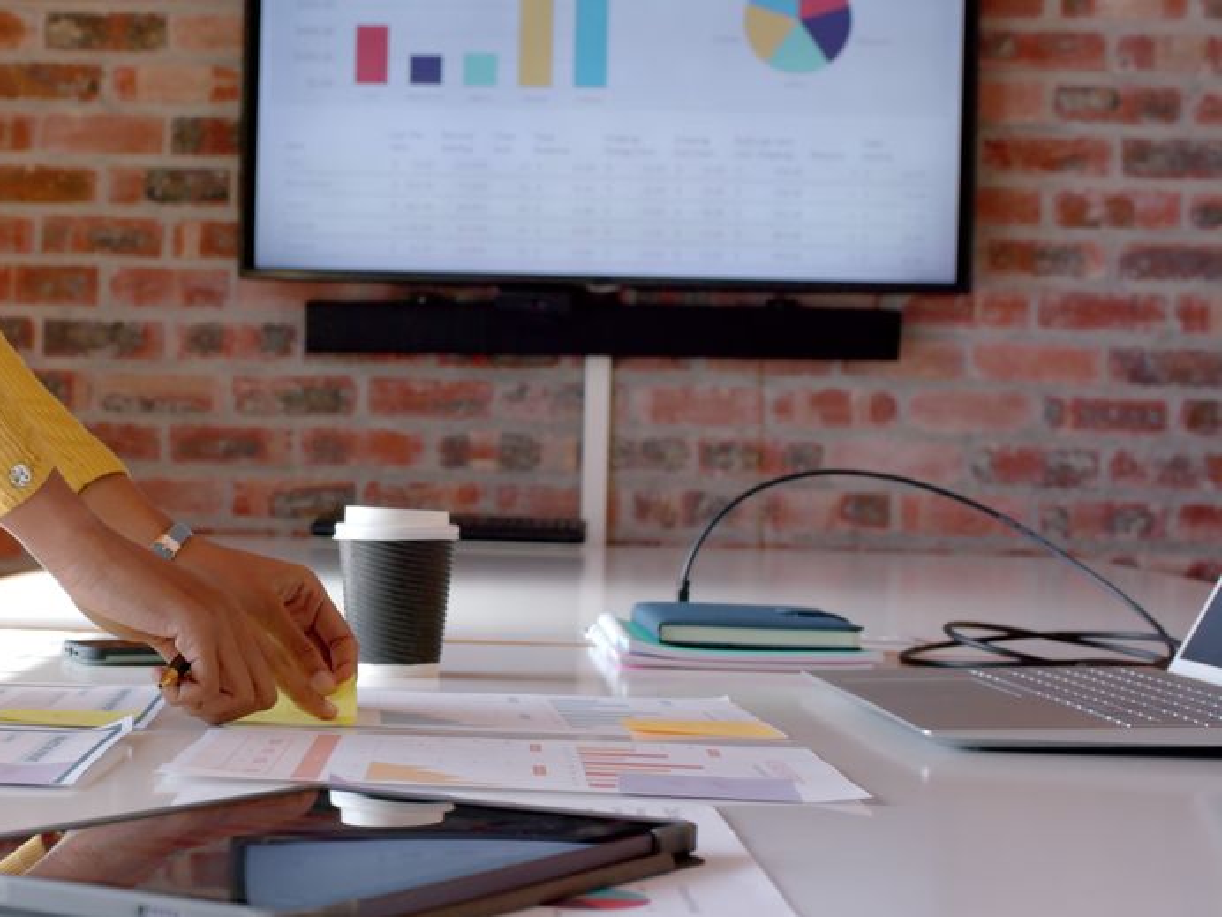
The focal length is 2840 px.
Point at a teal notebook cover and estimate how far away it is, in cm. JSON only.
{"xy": [744, 624], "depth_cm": 171.4}
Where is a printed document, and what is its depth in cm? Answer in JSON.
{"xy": [520, 764], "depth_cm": 128.8}
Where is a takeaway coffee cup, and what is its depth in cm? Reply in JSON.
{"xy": [396, 585], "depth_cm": 160.7}
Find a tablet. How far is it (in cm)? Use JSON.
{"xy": [288, 868], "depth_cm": 100.9}
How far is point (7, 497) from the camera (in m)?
1.359
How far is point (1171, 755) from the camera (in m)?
1.336
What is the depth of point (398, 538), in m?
1.603
